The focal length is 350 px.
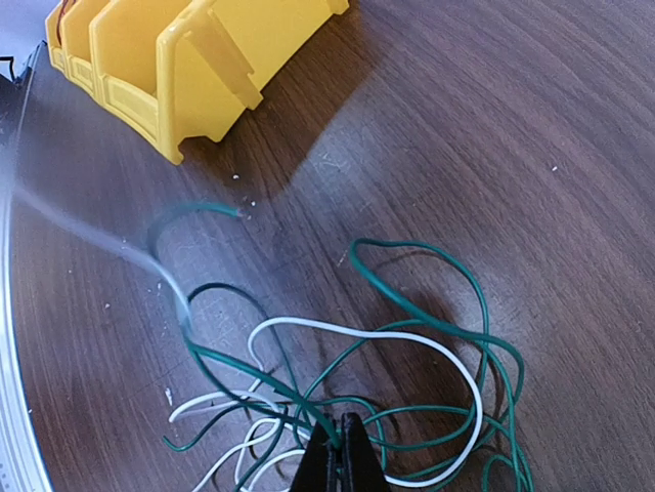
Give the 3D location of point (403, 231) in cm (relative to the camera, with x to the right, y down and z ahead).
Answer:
(3.1, -0.5, 14.8)

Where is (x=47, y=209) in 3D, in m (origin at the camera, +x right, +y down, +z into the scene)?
(-0.265, -0.032, 0.247)

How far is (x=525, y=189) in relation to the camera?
13.7cm

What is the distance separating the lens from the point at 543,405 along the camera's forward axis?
111 mm

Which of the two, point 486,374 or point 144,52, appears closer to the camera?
point 486,374

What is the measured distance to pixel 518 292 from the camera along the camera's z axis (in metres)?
0.127

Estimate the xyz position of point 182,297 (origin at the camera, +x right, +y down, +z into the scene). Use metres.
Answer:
(-0.080, 0.029, 0.172)

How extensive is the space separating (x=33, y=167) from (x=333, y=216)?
36.9cm

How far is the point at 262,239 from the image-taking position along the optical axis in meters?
0.167

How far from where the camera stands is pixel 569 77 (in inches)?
5.64

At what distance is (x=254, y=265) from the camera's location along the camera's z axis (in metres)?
0.164

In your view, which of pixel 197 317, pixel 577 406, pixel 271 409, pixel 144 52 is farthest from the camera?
pixel 144 52

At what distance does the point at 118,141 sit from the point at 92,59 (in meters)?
0.070

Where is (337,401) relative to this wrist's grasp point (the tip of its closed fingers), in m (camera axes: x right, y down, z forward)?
(0.000, 0.011, 0.044)

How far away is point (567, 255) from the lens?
0.407ft

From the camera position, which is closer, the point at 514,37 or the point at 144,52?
the point at 514,37

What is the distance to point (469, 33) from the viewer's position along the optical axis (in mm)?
168

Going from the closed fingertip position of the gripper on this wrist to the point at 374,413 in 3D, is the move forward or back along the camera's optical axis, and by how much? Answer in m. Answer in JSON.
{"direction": "forward", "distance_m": 0.038}

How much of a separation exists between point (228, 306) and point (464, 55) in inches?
7.22

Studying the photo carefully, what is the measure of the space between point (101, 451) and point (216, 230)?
16.7 cm

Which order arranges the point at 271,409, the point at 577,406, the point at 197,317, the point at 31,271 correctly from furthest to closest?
the point at 31,271 > the point at 197,317 > the point at 271,409 > the point at 577,406

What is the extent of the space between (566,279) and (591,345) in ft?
0.100

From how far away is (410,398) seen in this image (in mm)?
128

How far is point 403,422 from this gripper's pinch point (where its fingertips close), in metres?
0.047

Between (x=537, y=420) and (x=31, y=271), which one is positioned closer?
(x=537, y=420)

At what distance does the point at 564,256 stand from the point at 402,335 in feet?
0.253

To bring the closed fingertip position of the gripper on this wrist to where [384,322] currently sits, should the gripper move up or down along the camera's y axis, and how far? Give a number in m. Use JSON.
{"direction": "up", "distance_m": 0.022}
